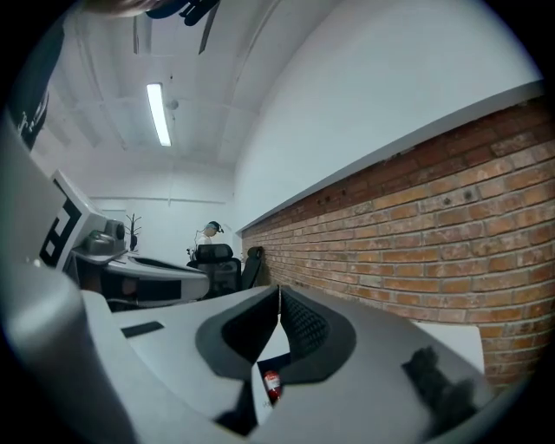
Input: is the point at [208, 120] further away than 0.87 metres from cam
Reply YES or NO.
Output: YES
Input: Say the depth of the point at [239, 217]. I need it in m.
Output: 2.37 metres
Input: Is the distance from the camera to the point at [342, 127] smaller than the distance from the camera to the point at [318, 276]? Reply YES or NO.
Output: YES
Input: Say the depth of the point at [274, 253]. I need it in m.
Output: 1.42 metres
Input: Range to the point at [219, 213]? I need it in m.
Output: 2.86 metres
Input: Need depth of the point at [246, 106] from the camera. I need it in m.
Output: 1.57 metres
